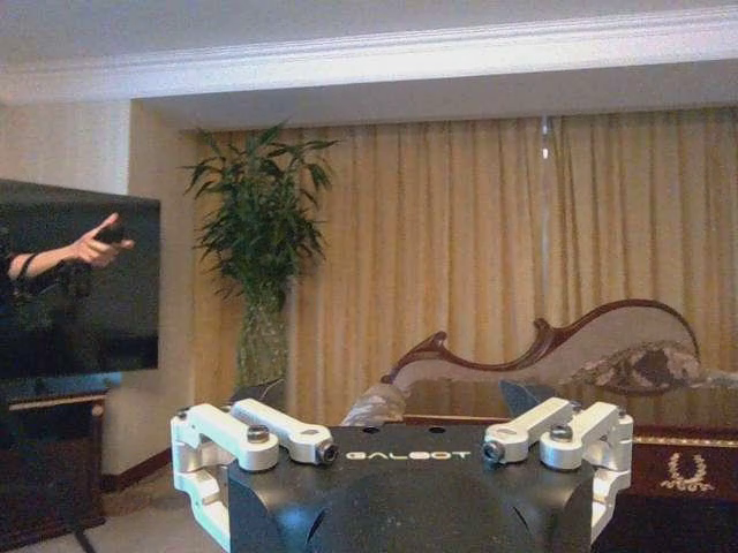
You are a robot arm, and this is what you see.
> depth from camera for pixel <390, 401>
About 2.17 metres.
> How far does pixel <542, 119> sit from pixel <1, 326>?
Just about 3.31 metres.
> Say which is more distant from the camera: pixel <240, 77> or pixel <204, 310>.
Pixel <204, 310>, it's more distant.
> need distance pixel <390, 401> to pixel <695, 467>
Roughly 1.37 metres in a straight line.
> Give me the range from the camera to pixel <695, 467>.
Maybe 0.94 metres.
> How far away from the viewer does pixel <624, 127> sit?
3.07 metres or so.
> Compare the depth of pixel <542, 119> and pixel <1, 326>; which is closer to the camera?
Going with pixel <1, 326>.
